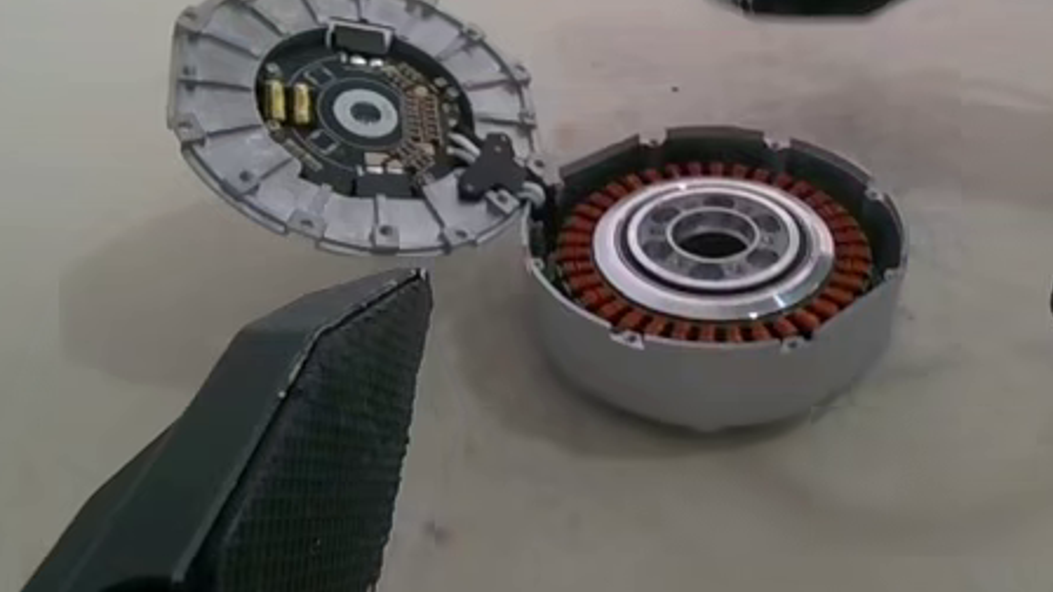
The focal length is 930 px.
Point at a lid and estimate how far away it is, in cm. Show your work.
Location: (339, 106)
Edge pixels: (171, 100), (535, 121)
Span in pixels = √((535 − 171)² + (121 − 100)²) = 365 px
Physical span ≈ 8.6 cm
Depth = focal length × physical span / span in pixels = 930 × 8.6 / 365 = 21.9 cm
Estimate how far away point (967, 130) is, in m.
0.322
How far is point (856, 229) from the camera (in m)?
0.233
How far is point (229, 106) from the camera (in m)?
0.208
